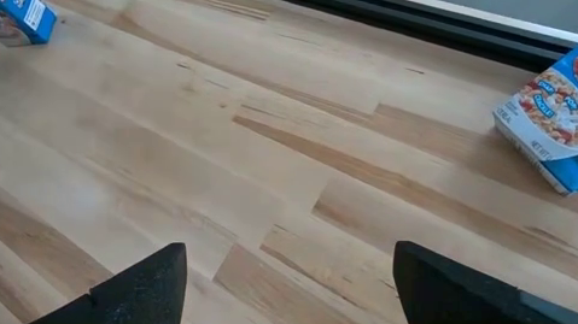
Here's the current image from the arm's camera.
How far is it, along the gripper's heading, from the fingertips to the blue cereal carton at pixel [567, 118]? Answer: 15.4 centimetres along the approach axis.
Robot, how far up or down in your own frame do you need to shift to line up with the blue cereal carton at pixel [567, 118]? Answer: Just 1.2 centimetres up.
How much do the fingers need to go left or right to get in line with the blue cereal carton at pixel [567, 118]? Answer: Approximately 18.8 centimetres to the right.
